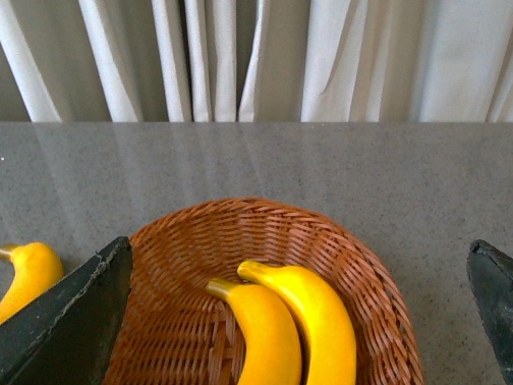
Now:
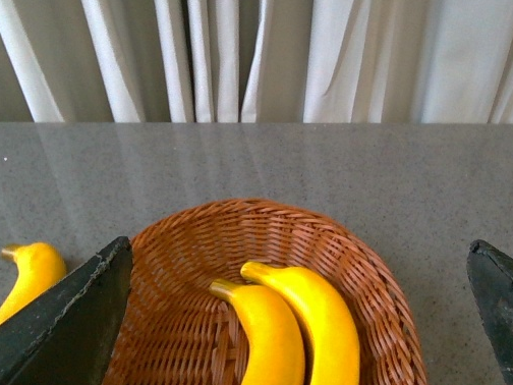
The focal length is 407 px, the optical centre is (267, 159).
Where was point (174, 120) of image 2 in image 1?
[172, 120]
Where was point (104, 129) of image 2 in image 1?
[101, 129]
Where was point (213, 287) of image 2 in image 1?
[210, 287]
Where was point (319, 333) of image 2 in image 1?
[315, 332]
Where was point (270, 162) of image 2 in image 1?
[267, 161]
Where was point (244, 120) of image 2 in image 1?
[242, 119]
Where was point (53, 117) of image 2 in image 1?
[50, 117]
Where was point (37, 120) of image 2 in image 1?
[34, 120]
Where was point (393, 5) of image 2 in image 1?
[390, 4]
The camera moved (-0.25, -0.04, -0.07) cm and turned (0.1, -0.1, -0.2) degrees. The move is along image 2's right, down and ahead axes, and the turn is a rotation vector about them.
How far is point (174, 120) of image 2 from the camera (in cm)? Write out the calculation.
Same point in image 1: (172, 120)
Lens distortion: small
With the camera's turn undone = (172, 120) rotated by (-0.1, 0.1, 0.2) degrees = (173, 120)
Parallax in x = 173 − 174 = -1 px, too small to triangulate
Depth ≈ 67.4 cm
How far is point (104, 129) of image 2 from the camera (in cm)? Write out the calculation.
Same point in image 1: (101, 129)
Lens distortion: small
With the camera's turn undone = (101, 129) rotated by (-0.1, 0.1, 0.2) degrees = (102, 129)
Parallax in x = 102 − 104 = -2 px, too small to triangulate
Depth ≈ 65.5 cm
